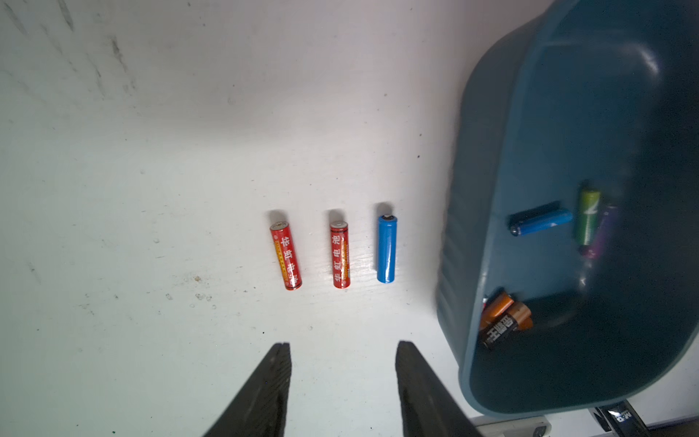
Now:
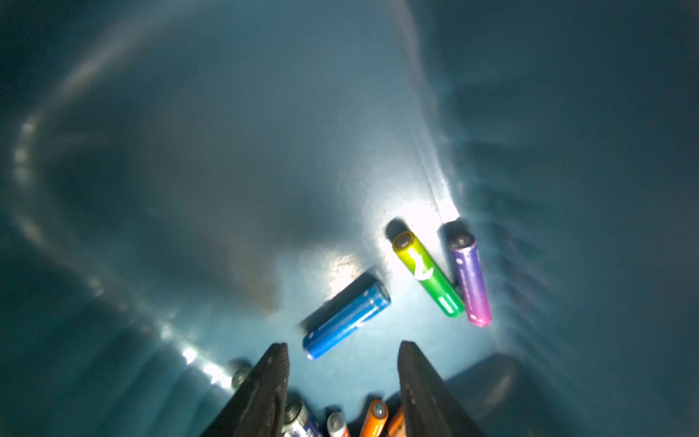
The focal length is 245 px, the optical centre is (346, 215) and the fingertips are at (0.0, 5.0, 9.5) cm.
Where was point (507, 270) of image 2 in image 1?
[621, 231]
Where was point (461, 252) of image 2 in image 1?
[610, 208]
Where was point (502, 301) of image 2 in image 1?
[608, 251]
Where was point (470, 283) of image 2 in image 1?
[604, 229]
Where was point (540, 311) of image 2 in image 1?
[624, 269]
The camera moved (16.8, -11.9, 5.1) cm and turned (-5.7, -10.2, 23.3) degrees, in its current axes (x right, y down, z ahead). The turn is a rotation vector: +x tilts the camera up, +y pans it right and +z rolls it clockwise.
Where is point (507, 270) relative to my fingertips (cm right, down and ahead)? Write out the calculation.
In image 1: (621, 231)
Lens distortion: small
With the camera's turn undone = (621, 231) rotated by (5.7, 10.2, -23.3) degrees = (726, 55)
Shift in x = 726 − 507 = 219 px
Pixels from centre = 726 − 346 = 380 px
Depth = (focal length × move right − pixels from centre × move ahead) ÷ shift = (245 × 16.8 − 380 × 5.1) ÷ 219 = (4116 − 1938) ÷ 219 = 2178 ÷ 219 = 9.9 cm
Right of the camera = (x − centre x) × depth ÷ focal length = (507 − 346) × 9.9 ÷ 245 = 6.5 cm
Down from the camera = (y − centre y) × depth ÷ focal length = (270 − 215) × 9.9 ÷ 245 = 2.2 cm
Offset = (right, down, depth) − fingertips = (6.5, 2.2, 9.9) − (0.0, 5.0, 9.5) = (6.5, -2.8, 0.4) cm
Between the fingers? no
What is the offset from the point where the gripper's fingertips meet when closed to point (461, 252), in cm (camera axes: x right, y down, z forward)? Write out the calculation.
In image 1: (610, 208)
Lens distortion: small
With the camera's turn undone = (610, 208) rotated by (5.7, 10.2, -23.3) degrees = (700, 33)
Shift in x = 700 − 461 = 239 px
Pixels from centre = 700 − 346 = 354 px
Depth = (focal length × move right − pixels from centre × move ahead) ÷ shift = (245 × 16.8 − 354 × 5.1) ÷ 239 = (4116 − 1805.4) ÷ 239 = 2310.6 ÷ 239 = 9.7 cm
Right of the camera = (x − centre x) × depth ÷ focal length = (461 − 346) × 9.7 ÷ 245 = 4.6 cm
Down from the camera = (y − centre y) × depth ÷ focal length = (252 − 215) × 9.7 ÷ 245 = 1.5 cm
Offset = (right, down, depth) − fingertips = (4.6, 1.5, 9.7) − (0.0, 5.0, 9.5) = (4.6, -3.5, 0.2) cm
Between the fingers? no
